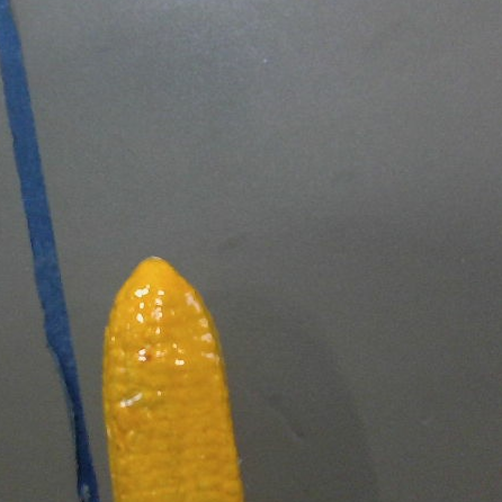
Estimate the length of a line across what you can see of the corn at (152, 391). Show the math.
Actual span ≈ 3.5 cm
Endpoints: (103, 397), (225, 383)
Apparent span = √((225 − 103)² + (397 − 383)²) = 123 px
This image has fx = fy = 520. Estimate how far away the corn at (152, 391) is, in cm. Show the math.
Depth = focal length × actual span ÷ apparent span = 520 × 3.5 ÷ 123 = 14.8 cm
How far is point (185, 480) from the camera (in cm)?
14.0
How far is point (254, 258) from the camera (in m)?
0.193
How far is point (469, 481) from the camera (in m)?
0.182
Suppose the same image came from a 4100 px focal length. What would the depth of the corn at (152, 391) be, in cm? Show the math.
Depth = focal length × actual span ÷ apparent span = 4100 × 3.5 ÷ 123 = 116.7 cm
